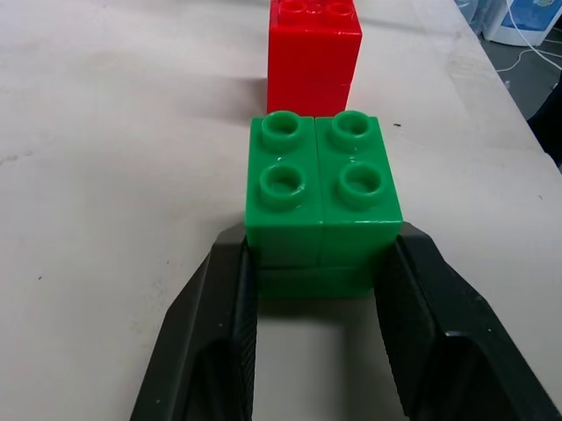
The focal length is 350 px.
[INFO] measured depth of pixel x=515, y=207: 123 millimeters
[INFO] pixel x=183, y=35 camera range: 185 millimeters
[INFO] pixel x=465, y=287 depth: 67 millimeters
